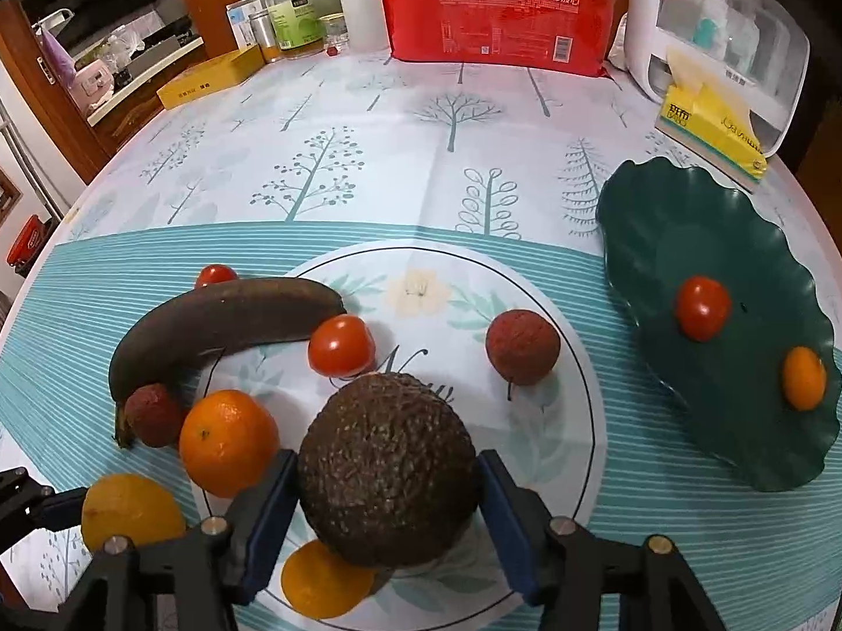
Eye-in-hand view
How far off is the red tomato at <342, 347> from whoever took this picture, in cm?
14.5

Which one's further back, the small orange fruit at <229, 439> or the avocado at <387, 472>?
small orange fruit

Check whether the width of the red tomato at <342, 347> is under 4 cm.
yep

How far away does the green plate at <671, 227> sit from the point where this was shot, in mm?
169

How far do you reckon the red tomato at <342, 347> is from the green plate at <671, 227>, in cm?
22.8

